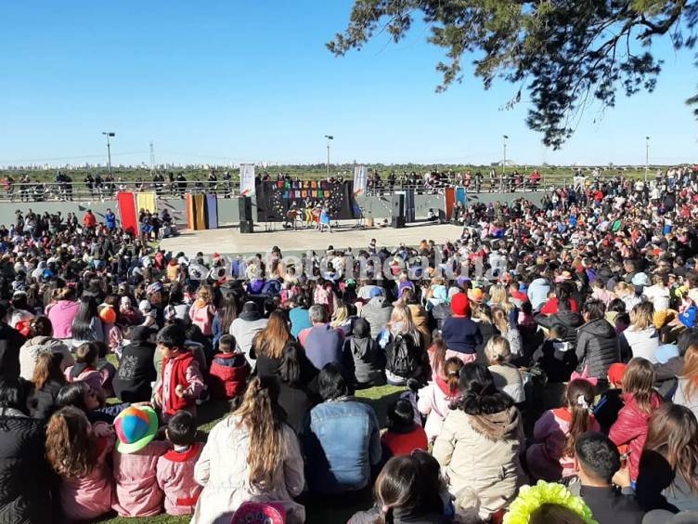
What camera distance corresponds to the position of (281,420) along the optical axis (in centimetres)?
322

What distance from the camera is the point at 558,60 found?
9.26m

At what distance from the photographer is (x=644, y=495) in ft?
9.84

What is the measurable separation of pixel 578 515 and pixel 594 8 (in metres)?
8.65

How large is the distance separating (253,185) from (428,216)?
9.87m

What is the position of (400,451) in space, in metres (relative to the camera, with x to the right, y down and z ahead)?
(0.37, 1.36, 3.92)

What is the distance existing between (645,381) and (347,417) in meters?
2.01

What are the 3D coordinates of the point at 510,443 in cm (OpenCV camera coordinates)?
(99, 111, 335)

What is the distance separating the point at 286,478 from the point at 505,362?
216cm

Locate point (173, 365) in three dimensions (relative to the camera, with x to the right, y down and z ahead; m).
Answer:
(-1.55, 0.91, 4.83)

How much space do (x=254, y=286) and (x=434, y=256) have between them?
593cm

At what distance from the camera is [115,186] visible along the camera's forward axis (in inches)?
1145

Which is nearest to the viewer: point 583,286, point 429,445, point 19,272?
point 429,445

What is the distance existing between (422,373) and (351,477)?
92.0 inches

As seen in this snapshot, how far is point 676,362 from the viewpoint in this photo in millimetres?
4533

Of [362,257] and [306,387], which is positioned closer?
[306,387]

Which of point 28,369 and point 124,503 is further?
point 28,369

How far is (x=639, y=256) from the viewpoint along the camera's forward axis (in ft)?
37.5

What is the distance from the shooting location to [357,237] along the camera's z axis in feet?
76.9

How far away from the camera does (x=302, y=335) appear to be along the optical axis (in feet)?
19.8

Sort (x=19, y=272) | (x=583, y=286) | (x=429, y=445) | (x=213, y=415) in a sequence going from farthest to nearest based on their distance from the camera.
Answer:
1. (x=19, y=272)
2. (x=583, y=286)
3. (x=213, y=415)
4. (x=429, y=445)

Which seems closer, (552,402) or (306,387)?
(306,387)

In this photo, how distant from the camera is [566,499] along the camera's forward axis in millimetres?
2017
